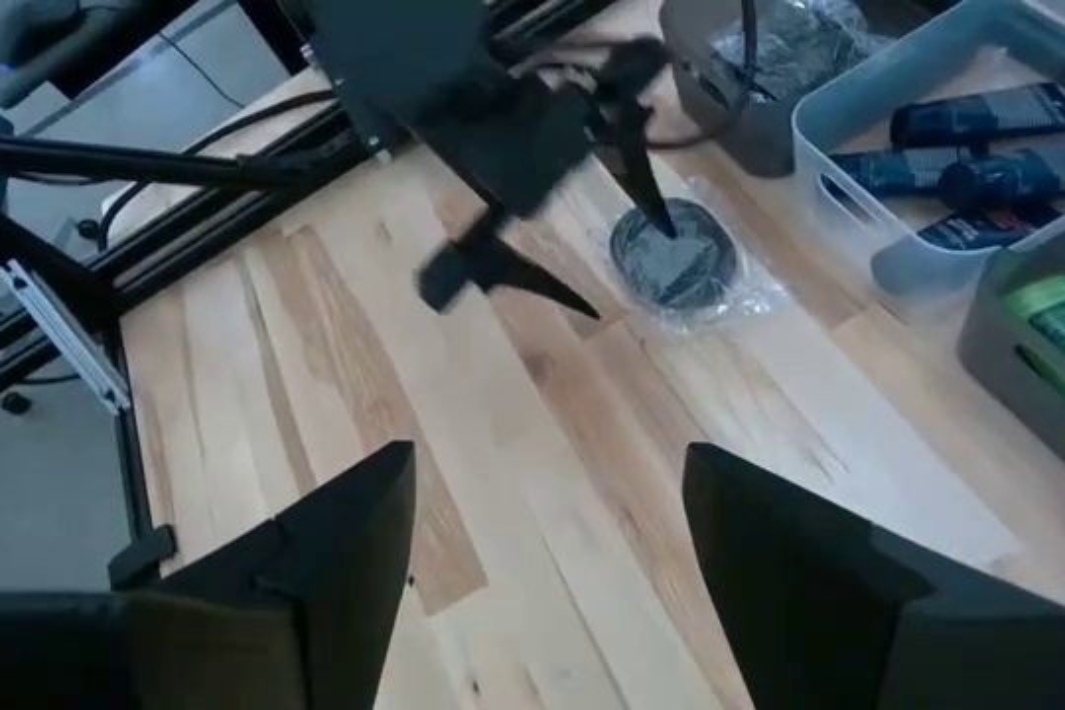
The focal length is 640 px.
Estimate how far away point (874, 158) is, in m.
0.414
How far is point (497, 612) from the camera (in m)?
0.396
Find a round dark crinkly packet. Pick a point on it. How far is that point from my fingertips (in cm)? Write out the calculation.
Where the fingertips would meet: at (551, 468), depth ≈ 10.9 cm
Round dark crinkly packet: at (675, 269), depth ≈ 45.4 cm
Ahead = object depth − fingertip depth = 45.4 − 10.9 = 34.5 cm
Right of the fingertips ≈ 12.2 cm
Down from the fingertips ≈ -8.3 cm
Straight-line distance = √(ahead² + right² + down²) = √(34.5² + 12.2² + (-8.3)²) = 37.5 cm
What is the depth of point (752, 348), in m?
0.416
